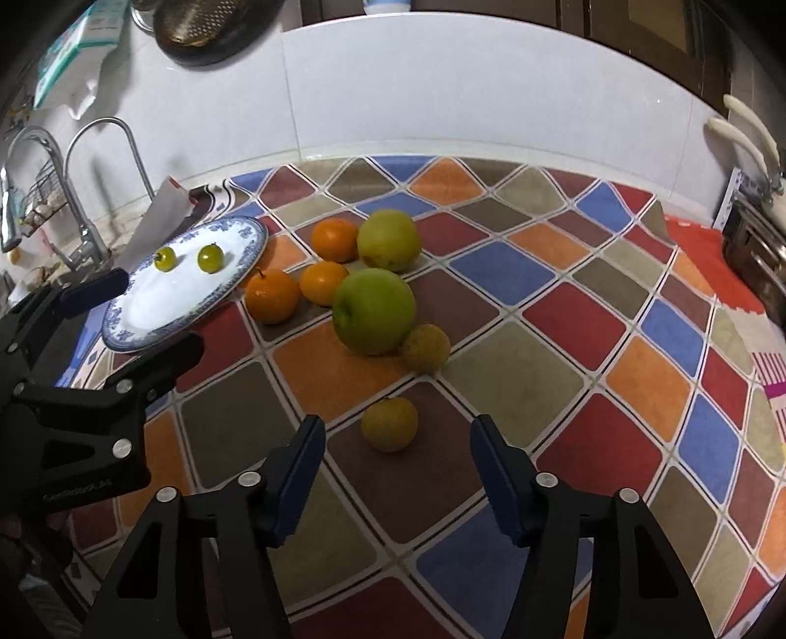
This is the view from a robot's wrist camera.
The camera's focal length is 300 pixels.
Which side of the image should the blue-and-white plate near <159, 304> move toward to become horizontally centred?
right
right or left: where does the blue-and-white plate near <159, 304> have to go to get to the green apple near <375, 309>?
right
to bring the blue-and-white plate near <159, 304> to the green apple, closer to camera or farther from camera?
closer
